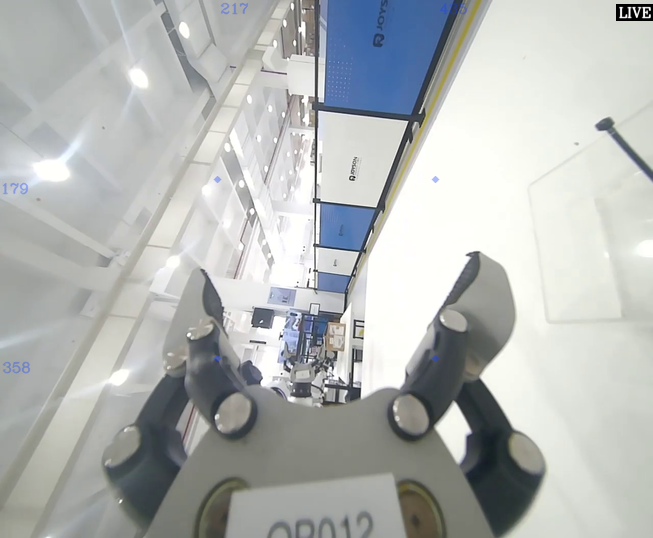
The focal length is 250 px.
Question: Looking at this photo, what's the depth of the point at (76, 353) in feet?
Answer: 10.7ft

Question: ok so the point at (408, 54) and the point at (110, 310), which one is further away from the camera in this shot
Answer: The point at (110, 310)

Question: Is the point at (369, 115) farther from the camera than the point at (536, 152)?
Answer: Yes

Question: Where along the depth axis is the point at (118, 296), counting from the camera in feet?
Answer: 12.1ft

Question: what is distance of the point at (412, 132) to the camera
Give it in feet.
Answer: 7.8ft

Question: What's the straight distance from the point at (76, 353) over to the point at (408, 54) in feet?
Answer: 17.9ft

